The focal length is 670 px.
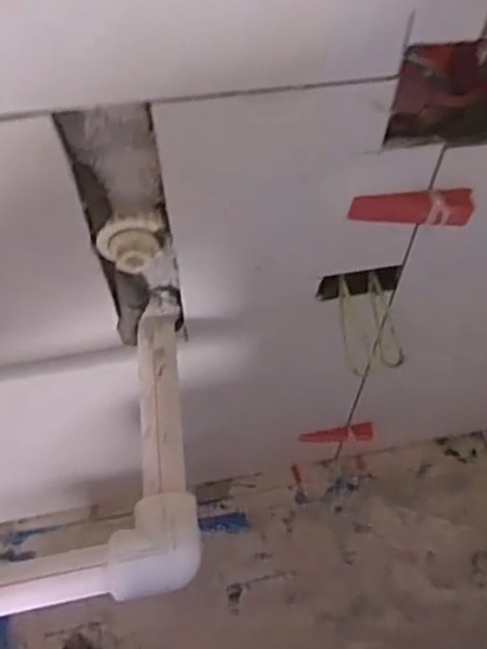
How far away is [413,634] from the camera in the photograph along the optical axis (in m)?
0.72

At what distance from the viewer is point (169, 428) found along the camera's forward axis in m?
0.42

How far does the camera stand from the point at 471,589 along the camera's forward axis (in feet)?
2.43

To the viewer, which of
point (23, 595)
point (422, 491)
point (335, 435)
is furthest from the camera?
point (422, 491)

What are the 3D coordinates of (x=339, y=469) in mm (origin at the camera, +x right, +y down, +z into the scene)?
(117, 171, 806)

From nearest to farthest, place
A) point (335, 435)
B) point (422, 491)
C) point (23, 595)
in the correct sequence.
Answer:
point (23, 595)
point (335, 435)
point (422, 491)

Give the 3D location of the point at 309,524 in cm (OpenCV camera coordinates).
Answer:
(7.7, 22.5, 77.9)

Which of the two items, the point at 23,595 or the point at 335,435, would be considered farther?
the point at 335,435

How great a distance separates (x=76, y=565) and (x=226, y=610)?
0.39 meters

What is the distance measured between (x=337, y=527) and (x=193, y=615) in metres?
0.18

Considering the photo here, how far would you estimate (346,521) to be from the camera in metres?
0.78

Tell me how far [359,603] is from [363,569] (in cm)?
3.5

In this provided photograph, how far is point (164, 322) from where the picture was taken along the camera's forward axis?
46.1 centimetres

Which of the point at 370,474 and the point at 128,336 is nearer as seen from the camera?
the point at 128,336

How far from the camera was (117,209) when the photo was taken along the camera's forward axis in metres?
0.37

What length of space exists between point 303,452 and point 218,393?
0.408 feet

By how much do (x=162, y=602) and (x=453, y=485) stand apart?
353 millimetres

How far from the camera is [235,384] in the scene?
0.80 metres

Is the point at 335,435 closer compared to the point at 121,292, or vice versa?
the point at 121,292

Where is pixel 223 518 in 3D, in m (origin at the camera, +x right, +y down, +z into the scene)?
(-0.019, 0.216, 0.779)

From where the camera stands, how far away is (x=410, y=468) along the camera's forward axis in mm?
805

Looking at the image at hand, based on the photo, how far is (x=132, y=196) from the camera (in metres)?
0.37

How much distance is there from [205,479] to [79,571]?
411 mm
